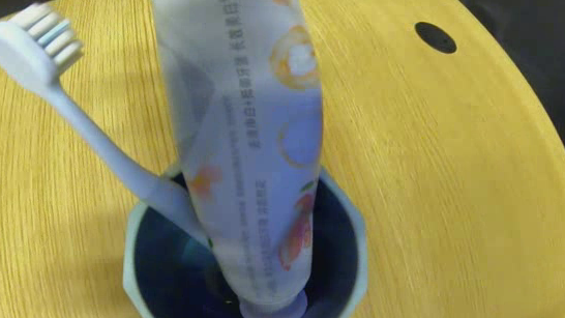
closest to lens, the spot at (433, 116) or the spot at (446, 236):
the spot at (446, 236)
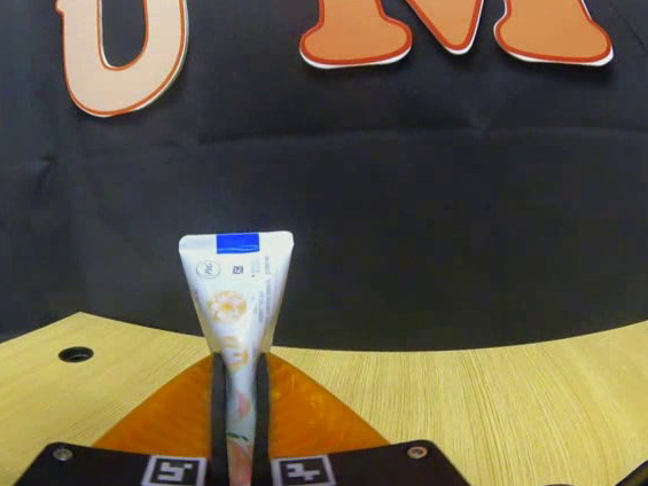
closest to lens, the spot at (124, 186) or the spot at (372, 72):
the spot at (372, 72)
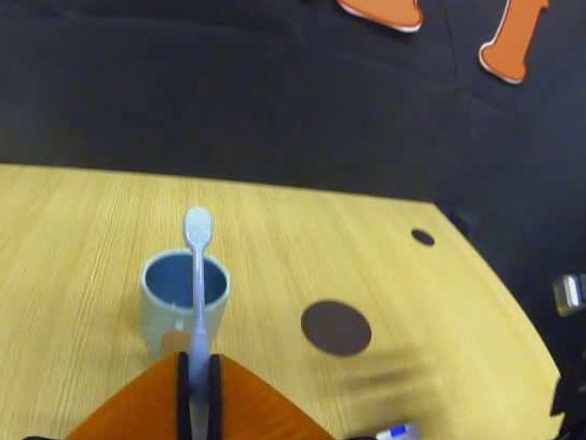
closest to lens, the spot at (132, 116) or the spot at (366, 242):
the spot at (132, 116)
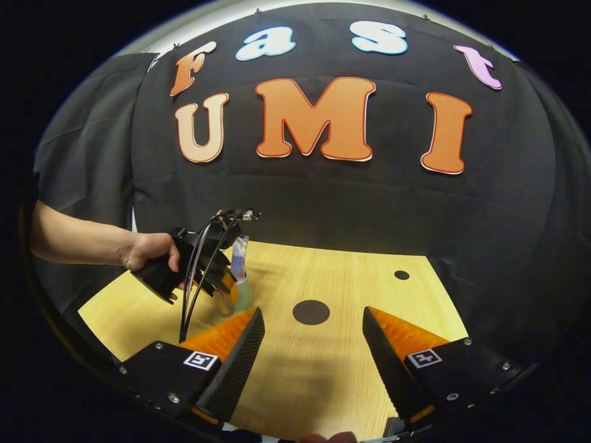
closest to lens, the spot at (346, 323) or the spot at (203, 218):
the spot at (346, 323)
